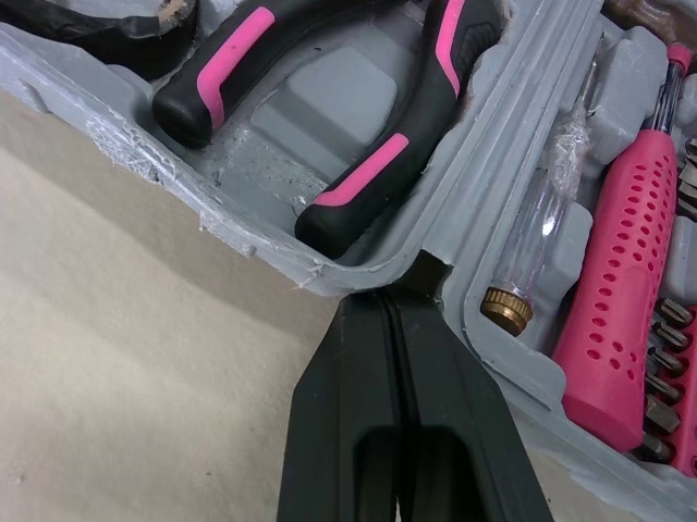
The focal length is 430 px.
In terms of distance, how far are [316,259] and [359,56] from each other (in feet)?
0.227

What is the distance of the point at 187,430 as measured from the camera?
9.1 centimetres

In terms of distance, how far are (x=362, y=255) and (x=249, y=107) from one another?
4.7 cm

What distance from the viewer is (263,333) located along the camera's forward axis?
102 millimetres

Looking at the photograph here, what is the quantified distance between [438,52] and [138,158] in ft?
0.238

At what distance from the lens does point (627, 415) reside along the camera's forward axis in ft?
0.303

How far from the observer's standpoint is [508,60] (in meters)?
0.116

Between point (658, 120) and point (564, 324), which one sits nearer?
point (564, 324)

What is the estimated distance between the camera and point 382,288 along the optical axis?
0.252 ft

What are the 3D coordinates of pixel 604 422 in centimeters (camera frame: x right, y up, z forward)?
(5.5, -3.5, 9.1)

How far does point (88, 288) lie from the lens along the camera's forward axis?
0.094m

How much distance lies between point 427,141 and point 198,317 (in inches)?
2.58

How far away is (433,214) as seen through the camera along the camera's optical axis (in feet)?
0.286

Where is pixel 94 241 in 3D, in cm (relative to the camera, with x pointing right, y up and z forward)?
(-5.8, 0.4, 9.7)

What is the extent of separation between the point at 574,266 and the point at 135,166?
0.103 m

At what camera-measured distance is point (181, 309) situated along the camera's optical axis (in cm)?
9.9

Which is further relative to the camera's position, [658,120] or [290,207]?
[658,120]

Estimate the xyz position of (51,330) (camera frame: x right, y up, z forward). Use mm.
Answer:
(-62, -14, 89)

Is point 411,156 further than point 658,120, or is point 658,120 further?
point 658,120

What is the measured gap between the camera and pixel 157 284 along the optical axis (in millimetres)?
99

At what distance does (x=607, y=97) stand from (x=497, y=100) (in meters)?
0.048
